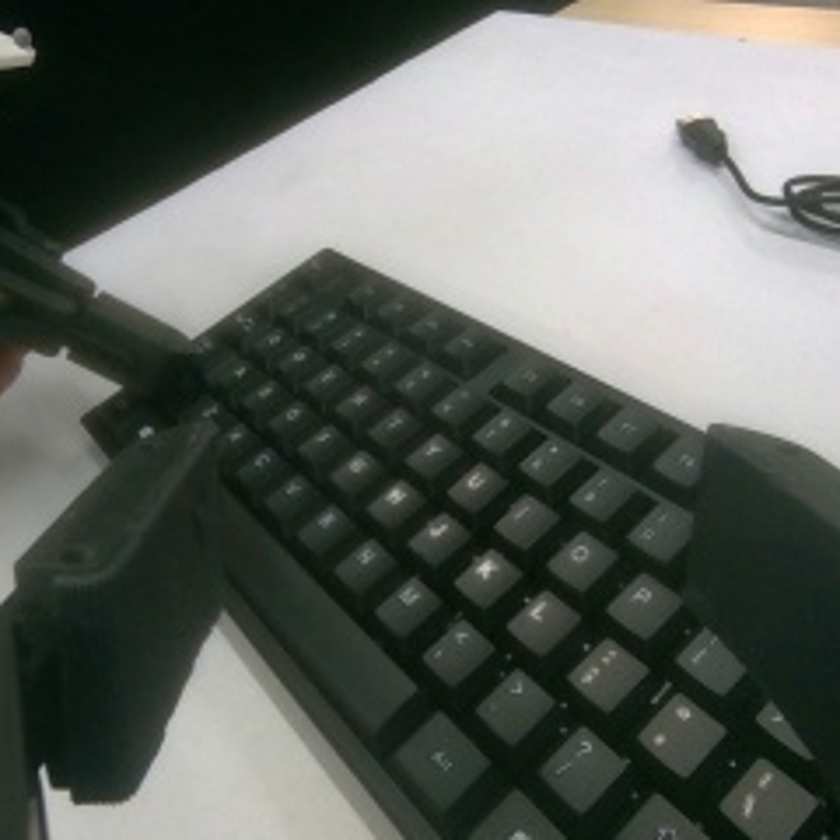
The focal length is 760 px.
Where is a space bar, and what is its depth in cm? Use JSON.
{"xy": [355, 673], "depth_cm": 18.5}
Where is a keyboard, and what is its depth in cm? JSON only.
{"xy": [463, 484], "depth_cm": 21.5}
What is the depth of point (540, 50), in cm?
48.8
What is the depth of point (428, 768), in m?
0.164
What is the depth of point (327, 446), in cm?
24.2
